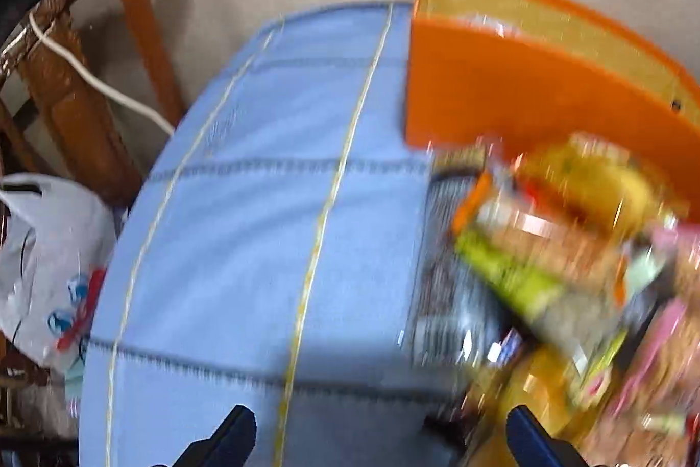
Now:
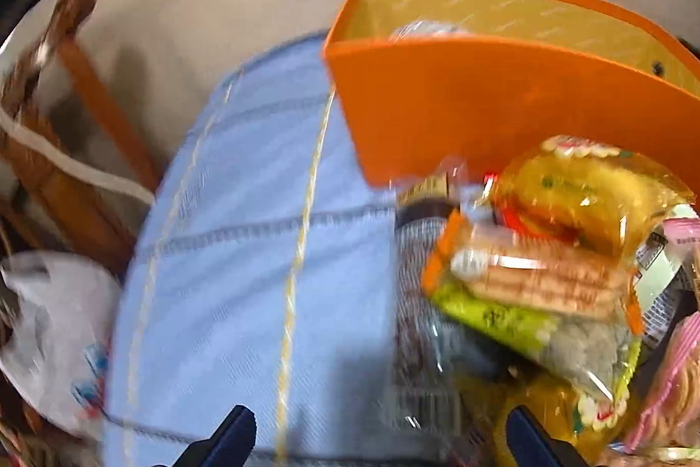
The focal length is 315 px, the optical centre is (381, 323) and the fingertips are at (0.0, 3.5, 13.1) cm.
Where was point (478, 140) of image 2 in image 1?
[513, 125]
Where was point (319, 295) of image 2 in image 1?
[349, 232]
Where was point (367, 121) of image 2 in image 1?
[427, 87]
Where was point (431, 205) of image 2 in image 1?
[470, 170]
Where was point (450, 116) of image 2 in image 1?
[499, 99]
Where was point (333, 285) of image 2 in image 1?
[364, 225]
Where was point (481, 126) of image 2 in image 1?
[521, 114]
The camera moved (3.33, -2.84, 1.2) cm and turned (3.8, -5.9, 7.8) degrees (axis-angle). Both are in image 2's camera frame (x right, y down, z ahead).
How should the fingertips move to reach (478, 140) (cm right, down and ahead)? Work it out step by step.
Match in image 1: (513, 125)
Lens distortion: too large to triangulate
Depth by eye ~ 16.8 cm
Right of the camera ~ 6.2 cm
Down from the camera ~ -11.6 cm
Offset = (right, down, depth) - fingertips = (6.2, -11.6, 16.8) - (0.0, 3.5, 13.1) = (6.2, -15.1, 3.7) cm
Between the fingers? no
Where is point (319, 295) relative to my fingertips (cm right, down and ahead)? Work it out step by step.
Match in image 1: (349, 232)
Lens distortion: small
Corrected for the turn = (349, 232) rotated by (-3.8, 5.9, -7.8) degrees = (371, 258)
Parallax in x = 371 - 319 = 52 px
Pixels from centre = 371 - 381 = -10 px
Depth = (focal length * move right - pixels from centre * move ahead) / parallax = (315 * 3.33 - (-10) * 1.2) / 52 = (1048.95 - (-12)) / 52 = 1060.95 / 52 = 20.4 cm
Right of the camera = (x - centre x) * depth / focal length = (319 - 381) * 20.4 / 315 = -4.0 cm
Down from the camera = (y - centre y) * depth / focal length = (295 - 323) * 20.4 / 315 = -1.8 cm
Offset = (right, down, depth) - fingertips = (-4.0, -1.8, 20.4) - (0.0, 3.5, 13.1) = (-4.0, -5.3, 7.3) cm
Between the fingers? no
